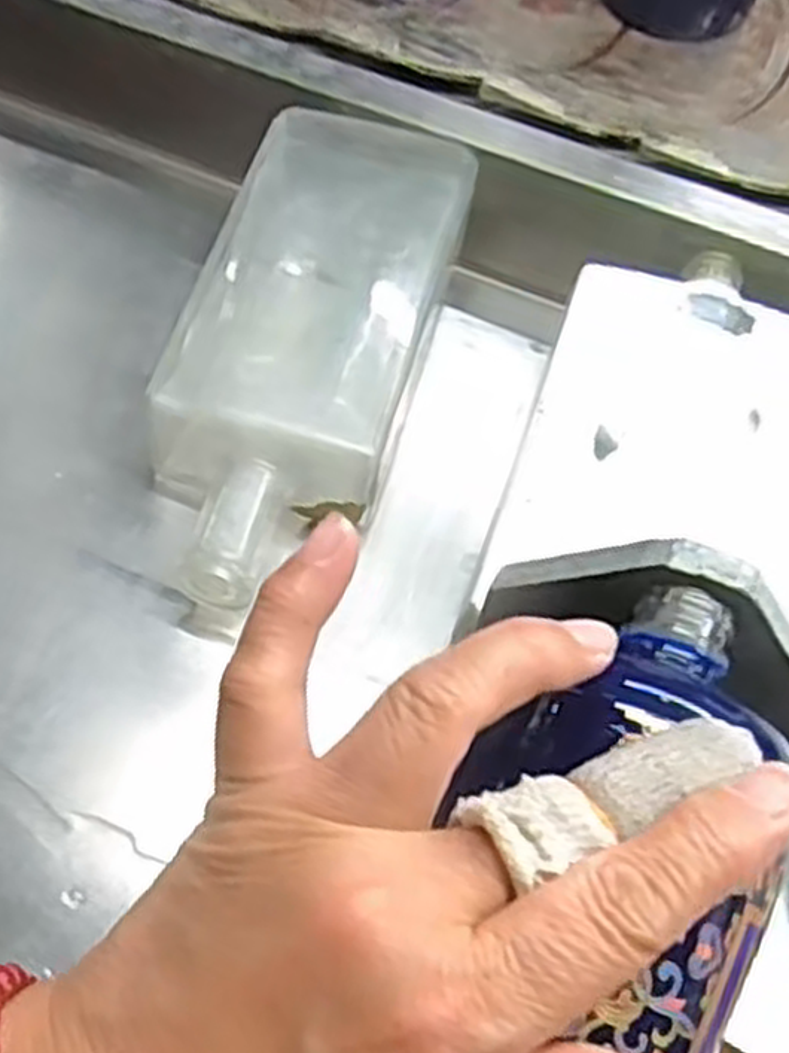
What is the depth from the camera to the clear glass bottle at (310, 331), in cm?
44.2
